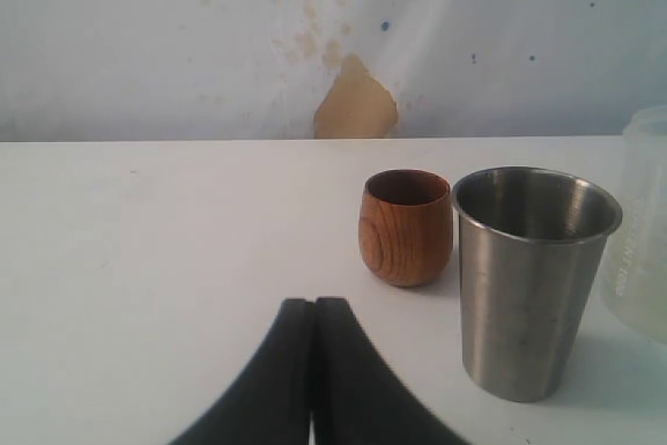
1. How far to the left or right of where the gripper is pointing is the steel cup at pixel 533,273?
(A) 11.6 centimeters to the right
(B) 11.6 centimeters to the left
A
2. how far ahead along the gripper direction is the frosted tub at pixel 656,227
(A) 22.8 centimeters
(B) 12.1 centimeters
A
3. Need the left-right offset of the frosted tub at pixel 656,227 wrt the fingertips.
(A) 22.0 centimeters to the right
(B) 22.0 centimeters to the left
A
4. how far forward along the approach axis is the brown cup at pixel 405,227 relative to the finger tips
(A) 124.1 centimeters
(B) 57.6 centimeters
(C) 26.7 centimeters
(D) 267.3 centimeters
C
5. Determine the axial distance between the fingertips and the steel cup at pixel 533,273.
(A) 6.5 centimeters
(B) 15.7 centimeters
(C) 10.1 centimeters
B
6. Left or right of the claw is the brown cup at pixel 405,227?
(A) left
(B) right
B
